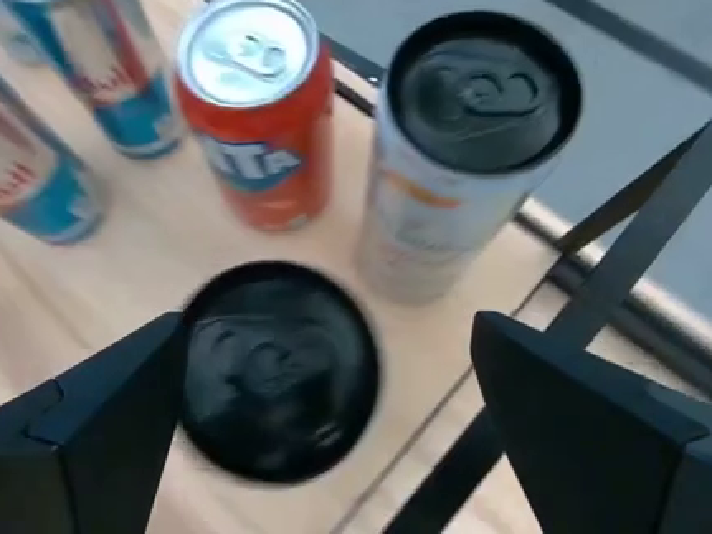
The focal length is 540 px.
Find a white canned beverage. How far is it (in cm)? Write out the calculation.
Location: (481, 93)
Edges: (375, 113), (524, 197)
Size in pixels = √((524 - 375)² + (197 - 113)²) = 171 px
Actual size ≈ 5.0 cm
Depth = focal length · actual size / size in pixels = 540 · 5.0 / 171 = 15.8 cm
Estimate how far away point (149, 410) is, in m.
0.084
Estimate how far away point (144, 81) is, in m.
0.271
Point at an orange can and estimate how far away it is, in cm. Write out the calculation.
Location: (253, 63)
Edges: (182, 109), (331, 109)
Size in pixels = 331 - 182 = 149 px
Actual size ≈ 5.9 cm
Depth = focal length · actual size / size in pixels = 540 · 5.9 / 149 = 21.4 cm
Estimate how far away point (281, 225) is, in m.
0.295
